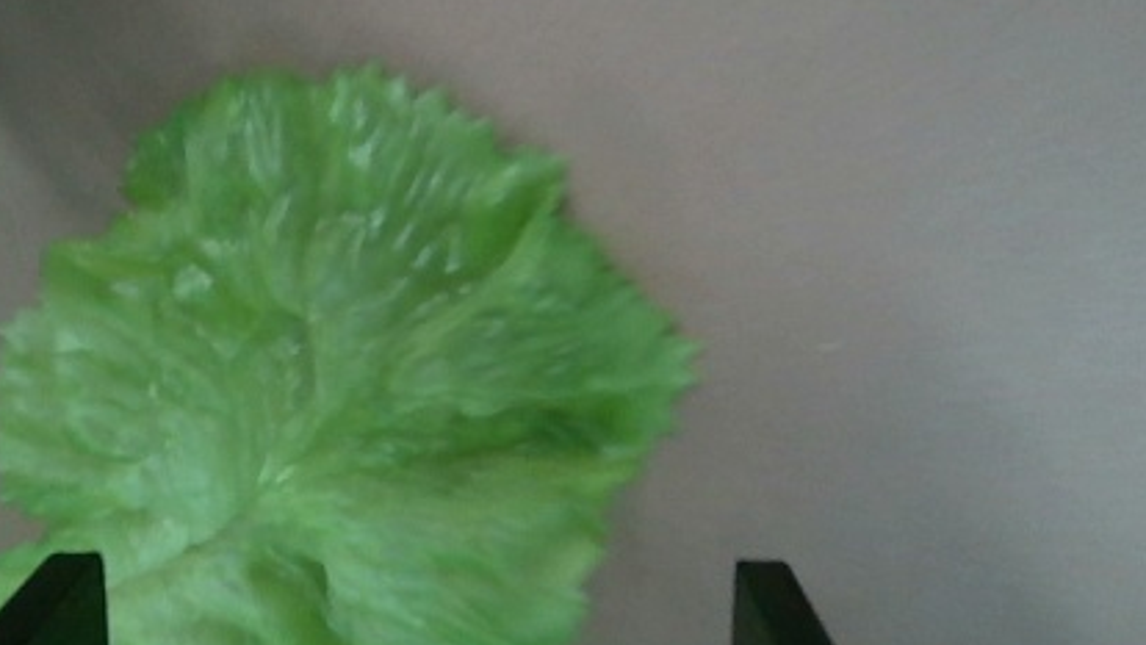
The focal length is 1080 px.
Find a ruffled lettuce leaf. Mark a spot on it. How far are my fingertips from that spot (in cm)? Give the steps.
Where the fingertips would meet: at (429, 583), depth ≈ 16.4 cm
Ruffled lettuce leaf: at (341, 397), depth ≈ 19.5 cm
Ahead = object depth − fingertip depth = 19.5 − 16.4 = 3.1 cm
Right of the fingertips ≈ -1.8 cm
Down from the fingertips ≈ -2.3 cm
Total distance = √(ahead² + right² + down²) = √(3.1² + (-1.8)² + (-2.3)²) = 4.3 cm
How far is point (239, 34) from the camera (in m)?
0.195
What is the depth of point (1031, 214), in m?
0.185
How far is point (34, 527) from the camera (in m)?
0.221
